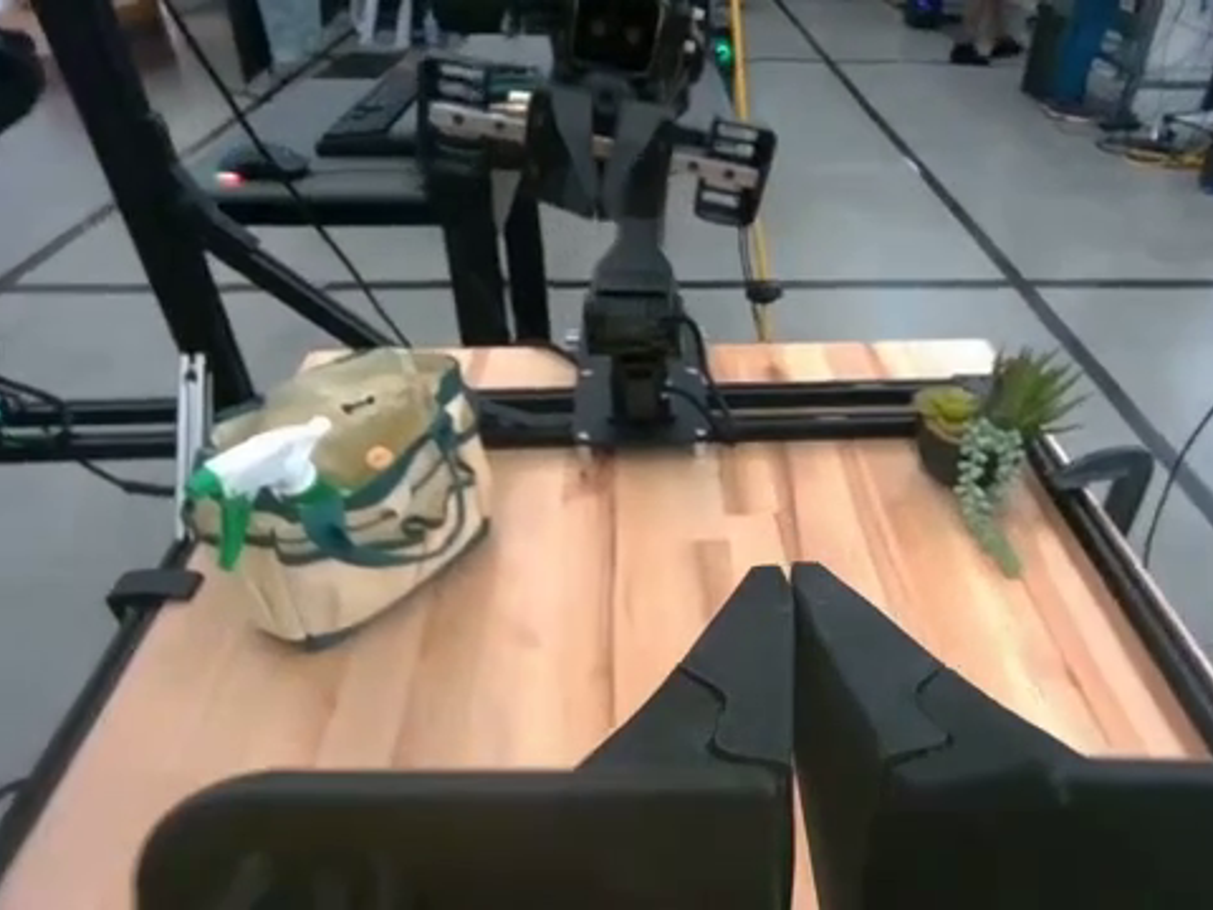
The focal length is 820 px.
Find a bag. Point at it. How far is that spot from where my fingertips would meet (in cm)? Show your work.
Where the fingertips would meet: pixel (787, 599), depth ~ 10.9 cm
Bag: pixel (362, 494), depth ~ 51.1 cm
Forward = object depth - fingertip depth = 51.1 - 10.9 = 40.2 cm
Right of the fingertips ~ -22.6 cm
Down from the fingertips ~ 0.3 cm
Distance = sqrt(forward**2 + right**2 + down**2) = sqrt(40.2**2 + (-22.6)**2 + 0.3**2) = 46.1 cm
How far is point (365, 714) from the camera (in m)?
0.541
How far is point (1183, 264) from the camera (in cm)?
327.6
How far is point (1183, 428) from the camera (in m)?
2.367
